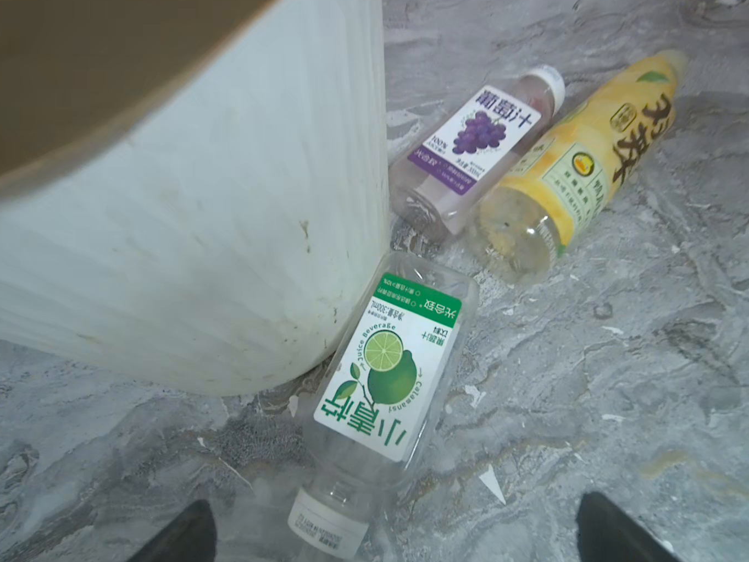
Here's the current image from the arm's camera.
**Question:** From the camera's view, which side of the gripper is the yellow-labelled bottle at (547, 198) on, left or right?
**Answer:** right

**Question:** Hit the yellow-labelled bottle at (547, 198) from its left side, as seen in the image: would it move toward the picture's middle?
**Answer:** no

